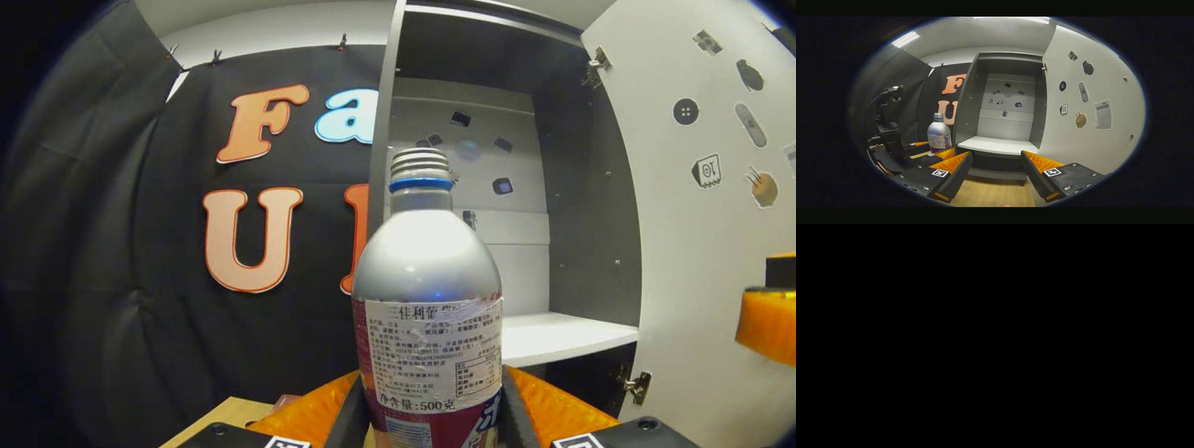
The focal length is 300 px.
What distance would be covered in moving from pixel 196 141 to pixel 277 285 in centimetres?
62.9

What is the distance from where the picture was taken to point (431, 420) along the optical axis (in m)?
0.087

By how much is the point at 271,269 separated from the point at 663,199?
814 millimetres

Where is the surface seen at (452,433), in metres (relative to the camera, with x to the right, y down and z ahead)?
(0.019, 0.094, 0.086)

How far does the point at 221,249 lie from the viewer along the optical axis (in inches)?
27.86

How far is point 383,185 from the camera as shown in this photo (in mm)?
271

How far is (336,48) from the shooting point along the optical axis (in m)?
0.903

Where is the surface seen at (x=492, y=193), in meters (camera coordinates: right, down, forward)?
(0.199, -0.073, 0.591)

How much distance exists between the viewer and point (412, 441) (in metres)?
0.089

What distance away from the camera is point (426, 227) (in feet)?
0.355

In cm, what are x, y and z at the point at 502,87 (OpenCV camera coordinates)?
(25.7, -40.6, 64.3)

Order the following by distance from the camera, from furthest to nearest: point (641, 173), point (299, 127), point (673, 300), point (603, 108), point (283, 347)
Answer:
point (299, 127)
point (283, 347)
point (603, 108)
point (641, 173)
point (673, 300)

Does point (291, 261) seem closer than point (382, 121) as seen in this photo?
No

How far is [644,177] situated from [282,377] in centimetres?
92.5

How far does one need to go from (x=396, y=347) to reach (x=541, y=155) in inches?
26.04

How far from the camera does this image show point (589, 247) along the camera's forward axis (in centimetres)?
43.3

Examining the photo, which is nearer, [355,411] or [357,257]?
[355,411]

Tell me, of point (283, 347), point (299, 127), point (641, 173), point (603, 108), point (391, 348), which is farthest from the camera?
point (299, 127)

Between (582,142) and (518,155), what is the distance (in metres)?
0.174

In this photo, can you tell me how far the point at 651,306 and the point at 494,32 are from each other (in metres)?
0.569

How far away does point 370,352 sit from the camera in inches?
3.99

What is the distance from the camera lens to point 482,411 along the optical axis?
9.1 cm

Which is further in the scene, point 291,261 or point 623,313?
point 291,261
